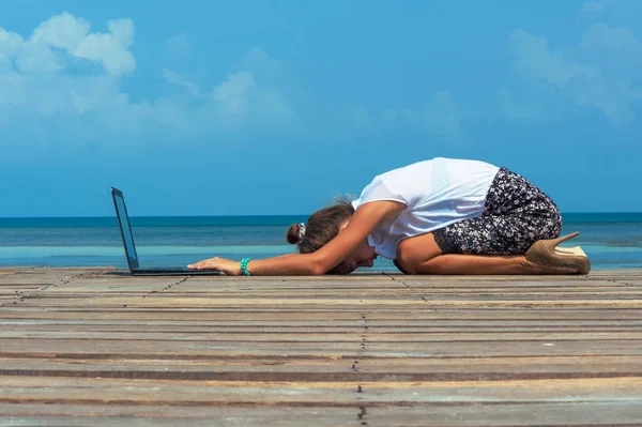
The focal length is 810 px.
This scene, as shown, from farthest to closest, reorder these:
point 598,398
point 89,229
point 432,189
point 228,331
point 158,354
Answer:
1. point 89,229
2. point 432,189
3. point 228,331
4. point 158,354
5. point 598,398

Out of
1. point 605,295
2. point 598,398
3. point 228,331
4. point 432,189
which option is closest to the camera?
point 598,398

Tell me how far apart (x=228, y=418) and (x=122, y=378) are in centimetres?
42

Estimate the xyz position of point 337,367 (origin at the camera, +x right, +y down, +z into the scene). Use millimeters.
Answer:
(37, 347, 1826)

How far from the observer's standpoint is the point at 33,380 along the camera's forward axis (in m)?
1.75

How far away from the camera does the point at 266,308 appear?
9.59 ft

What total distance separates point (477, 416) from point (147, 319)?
1.47 metres

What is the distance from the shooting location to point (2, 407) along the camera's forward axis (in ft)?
5.02

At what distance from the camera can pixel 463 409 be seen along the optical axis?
4.97 ft

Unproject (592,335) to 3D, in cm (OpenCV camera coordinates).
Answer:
(76, 34, 228)

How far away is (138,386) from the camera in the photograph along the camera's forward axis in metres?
1.69

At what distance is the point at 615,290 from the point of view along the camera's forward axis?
356cm

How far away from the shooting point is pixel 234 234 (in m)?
31.5

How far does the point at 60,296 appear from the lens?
3385 millimetres

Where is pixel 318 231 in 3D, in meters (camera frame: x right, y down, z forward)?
(-0.01, 0.10, 4.26)

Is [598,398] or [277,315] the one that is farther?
[277,315]

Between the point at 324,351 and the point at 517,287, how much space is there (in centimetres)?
186

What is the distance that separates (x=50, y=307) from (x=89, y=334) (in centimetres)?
75

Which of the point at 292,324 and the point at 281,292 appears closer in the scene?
the point at 292,324

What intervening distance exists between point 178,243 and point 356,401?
77.1 feet

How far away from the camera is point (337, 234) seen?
422 centimetres

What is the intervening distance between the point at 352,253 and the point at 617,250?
13.1 meters

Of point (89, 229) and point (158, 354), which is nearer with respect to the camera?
point (158, 354)
